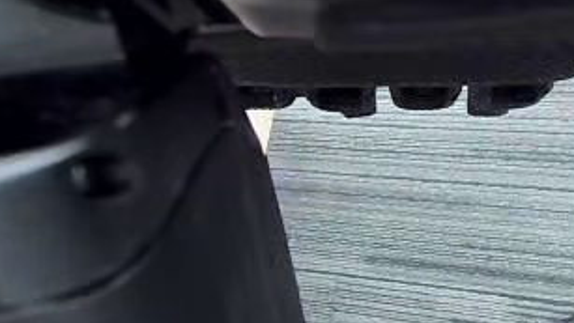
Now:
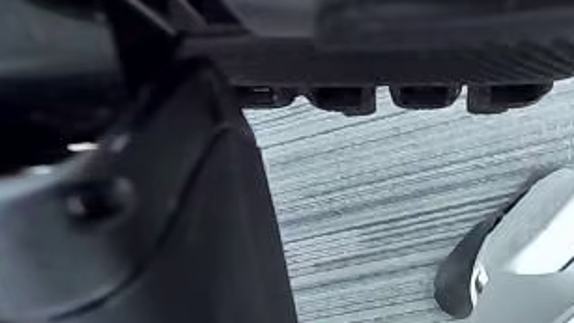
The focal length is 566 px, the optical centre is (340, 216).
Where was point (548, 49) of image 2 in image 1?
on the gripper
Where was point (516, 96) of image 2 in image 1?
on the gripper
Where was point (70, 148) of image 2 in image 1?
moved
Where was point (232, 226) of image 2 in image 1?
on the gripper
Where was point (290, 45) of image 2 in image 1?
on the gripper
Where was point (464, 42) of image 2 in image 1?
on the gripper
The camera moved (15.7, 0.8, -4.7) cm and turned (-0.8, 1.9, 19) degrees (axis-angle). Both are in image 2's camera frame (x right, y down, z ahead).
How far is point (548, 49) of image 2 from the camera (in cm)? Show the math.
In image 1: it moves with the camera, so can't triangulate
Depth by eye ≈ 7.4 cm
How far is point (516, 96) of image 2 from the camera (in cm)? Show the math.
In image 1: it moves with the camera, so can't triangulate
Depth by eye ≈ 11.0 cm
